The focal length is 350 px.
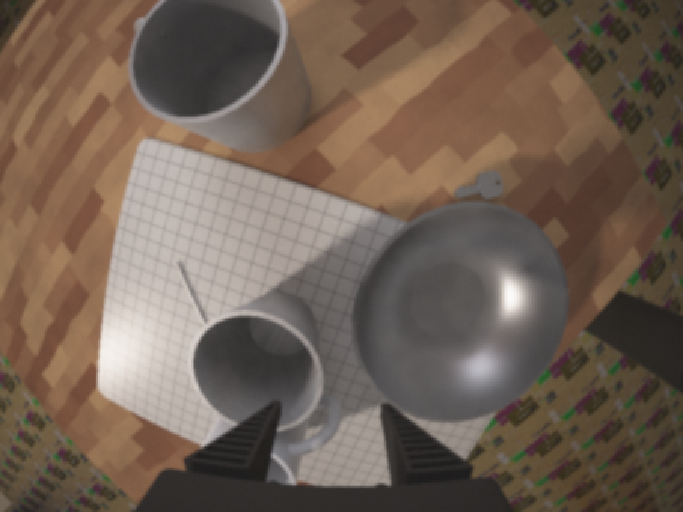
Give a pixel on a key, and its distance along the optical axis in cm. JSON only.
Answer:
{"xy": [483, 185], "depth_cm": 26.1}

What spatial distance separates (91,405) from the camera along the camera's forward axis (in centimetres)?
30.9

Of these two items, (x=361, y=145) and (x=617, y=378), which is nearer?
(x=361, y=145)

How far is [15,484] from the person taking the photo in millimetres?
1160

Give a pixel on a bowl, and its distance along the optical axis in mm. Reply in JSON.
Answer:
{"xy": [460, 312], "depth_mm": 274}

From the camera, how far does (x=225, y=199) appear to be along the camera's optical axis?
0.27 meters

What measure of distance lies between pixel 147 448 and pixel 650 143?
147.2 centimetres

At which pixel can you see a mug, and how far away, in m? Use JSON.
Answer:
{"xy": [220, 65], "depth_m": 0.245}

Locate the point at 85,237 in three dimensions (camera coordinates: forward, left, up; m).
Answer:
(0.278, 0.247, 0.019)

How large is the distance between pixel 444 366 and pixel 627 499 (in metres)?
1.93

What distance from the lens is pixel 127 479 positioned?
32.5cm

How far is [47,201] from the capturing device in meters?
0.27

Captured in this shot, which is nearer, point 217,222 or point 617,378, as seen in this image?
point 217,222

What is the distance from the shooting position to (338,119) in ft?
0.85

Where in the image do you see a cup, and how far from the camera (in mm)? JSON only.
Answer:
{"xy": [260, 360], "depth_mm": 268}

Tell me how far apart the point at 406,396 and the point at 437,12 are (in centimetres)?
31.0

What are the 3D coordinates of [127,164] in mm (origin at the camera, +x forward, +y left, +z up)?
(268, 190, 82)

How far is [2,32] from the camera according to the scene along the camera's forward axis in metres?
0.79

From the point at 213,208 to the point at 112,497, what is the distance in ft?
5.50

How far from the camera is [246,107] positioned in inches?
6.20
